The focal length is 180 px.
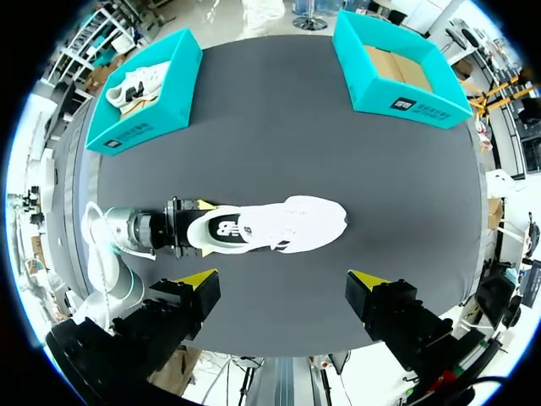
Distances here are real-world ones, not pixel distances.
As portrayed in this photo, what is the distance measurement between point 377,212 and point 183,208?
0.427 m

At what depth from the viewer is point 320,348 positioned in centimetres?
37.8

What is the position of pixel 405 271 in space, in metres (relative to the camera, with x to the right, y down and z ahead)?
(0.321, 0.166, 0.368)

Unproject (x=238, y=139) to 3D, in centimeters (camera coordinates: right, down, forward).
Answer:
(-10.2, -15.6, 37.3)

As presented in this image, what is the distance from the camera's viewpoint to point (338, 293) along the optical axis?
374 mm

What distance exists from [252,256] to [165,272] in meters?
0.266

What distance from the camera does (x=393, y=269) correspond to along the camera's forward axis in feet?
1.212

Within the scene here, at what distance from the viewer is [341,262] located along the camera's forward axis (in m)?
0.373

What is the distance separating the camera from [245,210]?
293mm

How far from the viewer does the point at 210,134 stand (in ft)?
1.227

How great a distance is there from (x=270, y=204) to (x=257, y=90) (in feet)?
0.945

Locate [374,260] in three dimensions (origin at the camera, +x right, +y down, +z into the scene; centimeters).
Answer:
(21.4, 12.3, 37.1)

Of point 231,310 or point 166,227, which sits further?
point 231,310

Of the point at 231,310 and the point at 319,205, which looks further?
the point at 231,310

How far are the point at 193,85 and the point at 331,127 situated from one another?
39.7 cm

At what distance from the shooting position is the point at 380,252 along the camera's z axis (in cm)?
37.0

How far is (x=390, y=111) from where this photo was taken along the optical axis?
335 millimetres

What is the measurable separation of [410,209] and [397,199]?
0.164 feet

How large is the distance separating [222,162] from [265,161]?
0.097 meters

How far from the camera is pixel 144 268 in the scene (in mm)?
388

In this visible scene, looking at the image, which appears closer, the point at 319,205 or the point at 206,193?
the point at 319,205
